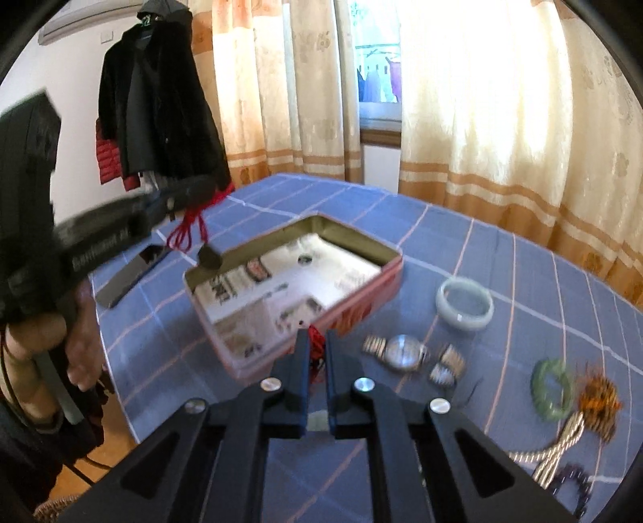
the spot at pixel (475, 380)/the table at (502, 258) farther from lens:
The table at (502, 258)
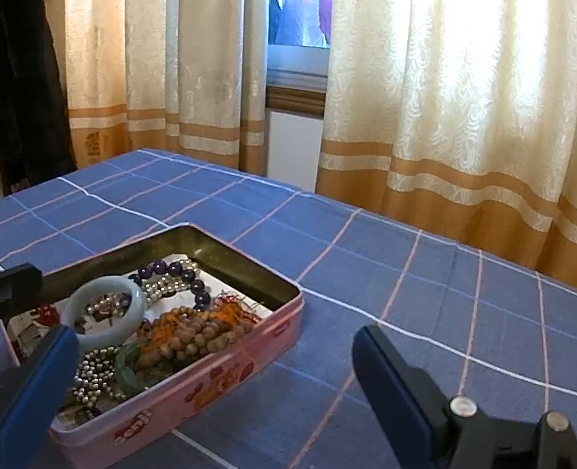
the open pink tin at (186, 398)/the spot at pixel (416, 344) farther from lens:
The spot at pixel (416, 344)
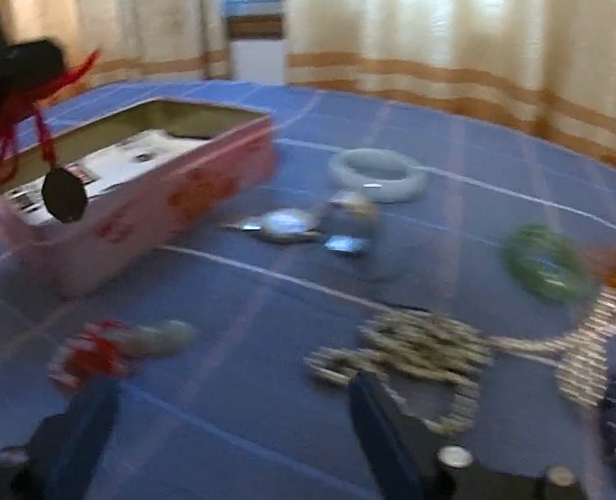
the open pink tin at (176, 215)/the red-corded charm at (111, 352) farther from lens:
The open pink tin
